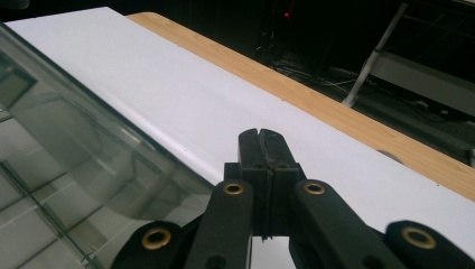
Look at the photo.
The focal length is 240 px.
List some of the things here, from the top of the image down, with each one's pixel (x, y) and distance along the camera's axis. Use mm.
white metal leg: [351, 99], 1510 mm
white paper sheet: [192, 107], 293 mm

